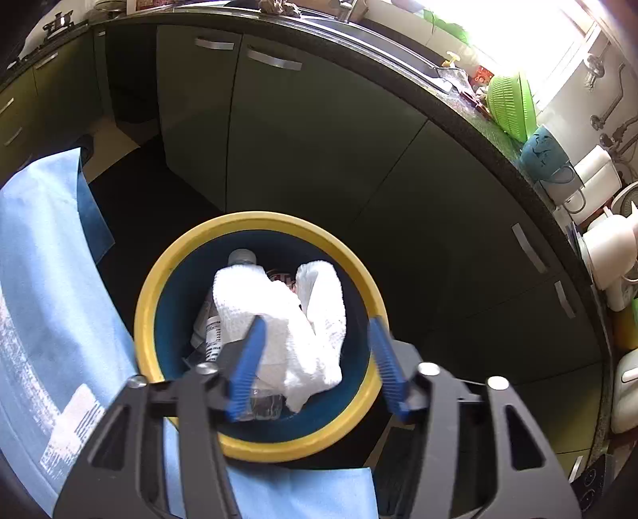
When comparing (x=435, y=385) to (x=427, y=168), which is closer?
(x=435, y=385)

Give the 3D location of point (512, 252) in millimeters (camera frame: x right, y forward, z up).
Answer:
(378, 362, 18)

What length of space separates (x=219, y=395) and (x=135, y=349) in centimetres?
14.3

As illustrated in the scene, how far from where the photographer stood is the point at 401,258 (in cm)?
55.9

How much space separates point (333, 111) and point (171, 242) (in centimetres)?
74.4

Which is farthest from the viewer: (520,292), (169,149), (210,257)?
(169,149)

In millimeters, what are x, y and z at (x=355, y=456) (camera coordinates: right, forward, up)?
(147, 704, -735)

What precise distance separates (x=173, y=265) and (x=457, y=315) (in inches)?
25.87

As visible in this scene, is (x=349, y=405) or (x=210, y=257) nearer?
(x=349, y=405)

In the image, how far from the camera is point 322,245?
254 millimetres

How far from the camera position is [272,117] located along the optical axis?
1.504ft

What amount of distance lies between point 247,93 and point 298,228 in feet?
1.349

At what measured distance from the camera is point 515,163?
275mm

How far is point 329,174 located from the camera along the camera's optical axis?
1.635 ft

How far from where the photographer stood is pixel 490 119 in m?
0.377

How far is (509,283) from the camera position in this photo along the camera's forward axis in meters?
0.410

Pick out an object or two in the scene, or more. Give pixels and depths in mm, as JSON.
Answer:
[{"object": "bin", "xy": [255, 443], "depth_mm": 151}]

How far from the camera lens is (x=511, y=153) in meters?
0.299
